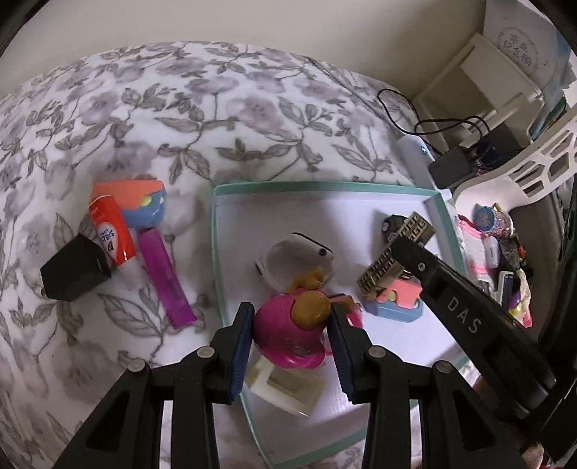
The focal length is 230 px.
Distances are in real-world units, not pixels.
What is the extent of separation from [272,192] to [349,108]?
22.3 cm

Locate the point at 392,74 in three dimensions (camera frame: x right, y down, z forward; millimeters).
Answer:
(238, -374, 406)

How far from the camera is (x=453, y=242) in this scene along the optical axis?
0.254 metres

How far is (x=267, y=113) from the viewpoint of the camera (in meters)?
0.253

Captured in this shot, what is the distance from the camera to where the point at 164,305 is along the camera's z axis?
14.9 centimetres

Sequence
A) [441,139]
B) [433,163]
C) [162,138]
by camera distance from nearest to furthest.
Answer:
1. [162,138]
2. [433,163]
3. [441,139]

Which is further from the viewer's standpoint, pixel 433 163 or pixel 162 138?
pixel 433 163

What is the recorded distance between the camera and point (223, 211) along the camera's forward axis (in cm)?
19.1

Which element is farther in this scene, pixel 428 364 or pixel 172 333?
pixel 428 364

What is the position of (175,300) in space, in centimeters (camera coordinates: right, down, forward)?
(-8.3, 4.7, 15.0)

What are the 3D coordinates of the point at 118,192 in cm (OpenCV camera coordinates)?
(-13.8, -3.7, 15.1)

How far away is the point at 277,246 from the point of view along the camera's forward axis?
6.70 inches

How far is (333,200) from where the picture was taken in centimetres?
23.2

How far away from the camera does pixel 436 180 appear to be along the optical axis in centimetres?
27.4

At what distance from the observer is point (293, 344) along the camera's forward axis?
0.098m

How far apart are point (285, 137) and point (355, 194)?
0.101 metres

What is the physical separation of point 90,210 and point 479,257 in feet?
1.855

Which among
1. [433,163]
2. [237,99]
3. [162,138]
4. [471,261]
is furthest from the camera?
[471,261]

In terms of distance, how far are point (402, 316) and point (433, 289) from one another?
0.407ft

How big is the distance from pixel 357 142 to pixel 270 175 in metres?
0.141

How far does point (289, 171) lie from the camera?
232 mm

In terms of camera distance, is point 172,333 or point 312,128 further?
point 312,128

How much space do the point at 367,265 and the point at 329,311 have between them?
5.05 inches
